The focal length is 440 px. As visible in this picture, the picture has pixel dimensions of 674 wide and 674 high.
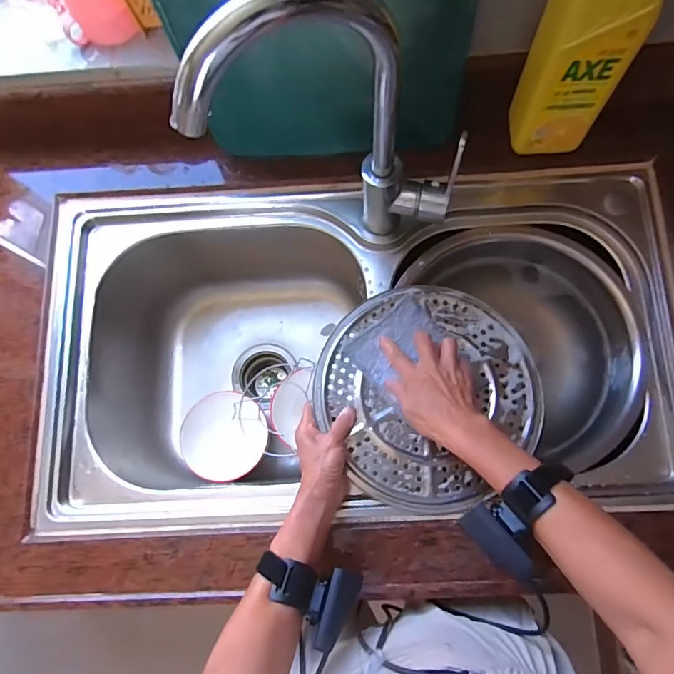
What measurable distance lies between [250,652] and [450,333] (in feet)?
1.276

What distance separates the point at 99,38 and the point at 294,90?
247 mm

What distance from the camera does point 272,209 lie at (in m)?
0.614

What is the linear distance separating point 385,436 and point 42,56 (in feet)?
2.091

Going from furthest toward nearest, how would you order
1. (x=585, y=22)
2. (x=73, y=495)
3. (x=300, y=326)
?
1. (x=300, y=326)
2. (x=73, y=495)
3. (x=585, y=22)

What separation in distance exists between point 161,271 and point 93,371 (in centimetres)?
17.0

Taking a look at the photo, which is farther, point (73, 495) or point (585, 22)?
point (73, 495)

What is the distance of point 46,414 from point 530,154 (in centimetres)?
68.0

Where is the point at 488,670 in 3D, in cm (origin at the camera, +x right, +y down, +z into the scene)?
(12.7, 27.9, 34.3)

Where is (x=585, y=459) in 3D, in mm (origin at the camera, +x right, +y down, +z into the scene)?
(296, 146, 499)

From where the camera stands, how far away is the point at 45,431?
55.3 centimetres

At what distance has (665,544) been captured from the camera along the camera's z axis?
17.69 inches

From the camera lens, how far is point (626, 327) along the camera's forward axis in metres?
0.540

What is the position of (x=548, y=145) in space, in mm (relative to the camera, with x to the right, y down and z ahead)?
(266, -238, 558)

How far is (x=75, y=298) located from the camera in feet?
1.982

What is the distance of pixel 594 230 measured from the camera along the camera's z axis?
0.570m

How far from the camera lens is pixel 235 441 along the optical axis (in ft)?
2.161

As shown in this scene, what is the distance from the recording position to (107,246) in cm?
63.6

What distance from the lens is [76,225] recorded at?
0.622 meters

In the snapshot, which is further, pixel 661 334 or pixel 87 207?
pixel 87 207

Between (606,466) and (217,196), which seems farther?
(217,196)

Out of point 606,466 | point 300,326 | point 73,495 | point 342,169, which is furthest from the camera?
point 300,326

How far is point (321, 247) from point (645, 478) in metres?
0.559
